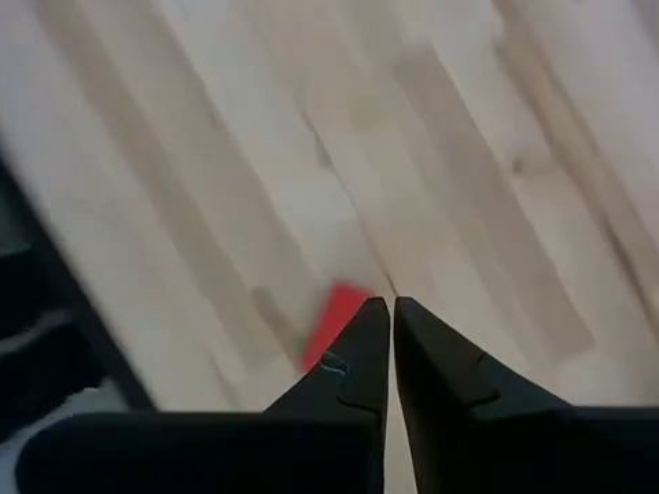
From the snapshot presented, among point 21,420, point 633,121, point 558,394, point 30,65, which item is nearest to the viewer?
point 633,121

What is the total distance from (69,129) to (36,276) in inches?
4.04

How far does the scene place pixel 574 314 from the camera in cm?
27.1

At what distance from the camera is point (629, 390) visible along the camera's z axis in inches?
10.67

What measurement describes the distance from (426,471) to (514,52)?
0.26 metres

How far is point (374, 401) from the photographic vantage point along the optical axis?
0.200 ft

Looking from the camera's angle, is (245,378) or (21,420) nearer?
(245,378)

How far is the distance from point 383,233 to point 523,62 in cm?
13.4

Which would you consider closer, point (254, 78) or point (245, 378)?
point (254, 78)

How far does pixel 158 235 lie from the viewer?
0.992 feet

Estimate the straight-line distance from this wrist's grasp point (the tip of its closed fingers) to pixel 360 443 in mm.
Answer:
76

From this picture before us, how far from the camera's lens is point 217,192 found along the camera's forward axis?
0.29m

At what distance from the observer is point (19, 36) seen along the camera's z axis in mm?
301

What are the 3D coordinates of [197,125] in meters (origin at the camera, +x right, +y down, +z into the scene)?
(-0.085, -0.078, 0.291)

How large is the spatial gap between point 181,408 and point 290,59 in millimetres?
243

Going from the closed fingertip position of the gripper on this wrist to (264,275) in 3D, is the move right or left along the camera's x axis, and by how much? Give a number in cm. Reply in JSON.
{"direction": "left", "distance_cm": 5.9}

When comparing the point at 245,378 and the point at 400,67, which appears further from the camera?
the point at 245,378

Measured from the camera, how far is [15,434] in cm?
33.0

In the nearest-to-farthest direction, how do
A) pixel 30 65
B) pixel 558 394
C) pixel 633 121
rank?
pixel 633 121
pixel 558 394
pixel 30 65

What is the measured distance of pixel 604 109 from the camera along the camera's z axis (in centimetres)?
25.7

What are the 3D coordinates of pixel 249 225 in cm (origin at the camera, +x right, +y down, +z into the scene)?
(-5.2, -1.4, 29.3)

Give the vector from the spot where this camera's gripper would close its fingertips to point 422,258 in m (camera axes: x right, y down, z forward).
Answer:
(0.042, -0.010, 0.172)

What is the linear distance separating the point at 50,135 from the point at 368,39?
21.9 centimetres

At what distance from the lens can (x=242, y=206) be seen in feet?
0.96

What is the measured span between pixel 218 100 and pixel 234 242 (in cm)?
9.1

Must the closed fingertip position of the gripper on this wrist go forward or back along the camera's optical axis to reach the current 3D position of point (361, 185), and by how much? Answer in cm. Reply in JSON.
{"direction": "forward", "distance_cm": 17.3}

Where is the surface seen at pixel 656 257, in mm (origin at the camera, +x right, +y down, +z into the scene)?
(202, 6, 261)
